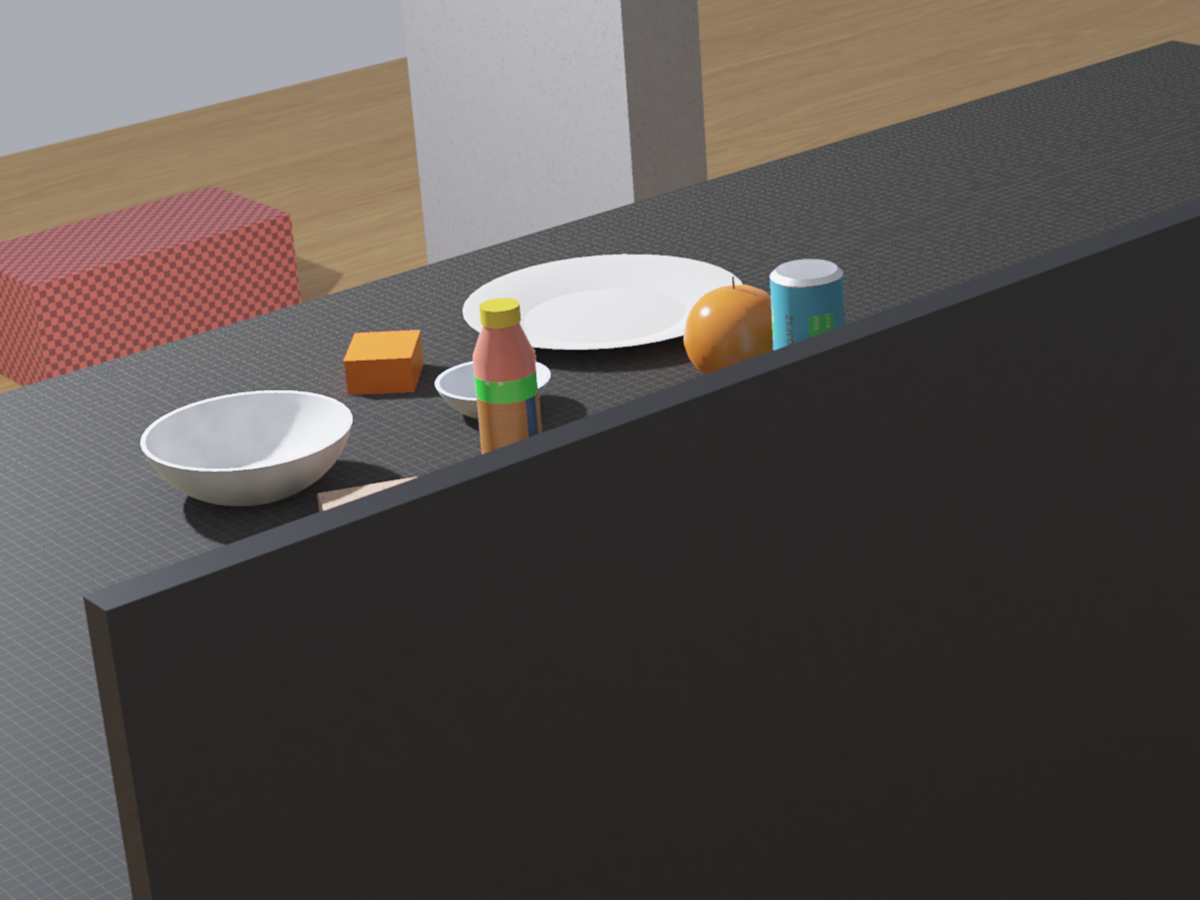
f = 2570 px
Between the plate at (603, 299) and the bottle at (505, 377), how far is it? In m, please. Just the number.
0.39
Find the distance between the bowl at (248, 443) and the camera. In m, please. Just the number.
1.96
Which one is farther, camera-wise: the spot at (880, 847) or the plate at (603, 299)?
plate at (603, 299)
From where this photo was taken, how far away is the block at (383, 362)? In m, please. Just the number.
2.07
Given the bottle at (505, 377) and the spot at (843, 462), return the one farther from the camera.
bottle at (505, 377)
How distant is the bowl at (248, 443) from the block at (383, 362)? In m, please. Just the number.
0.16
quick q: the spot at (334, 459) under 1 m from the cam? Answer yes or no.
No.
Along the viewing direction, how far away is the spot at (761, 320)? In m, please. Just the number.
2.00
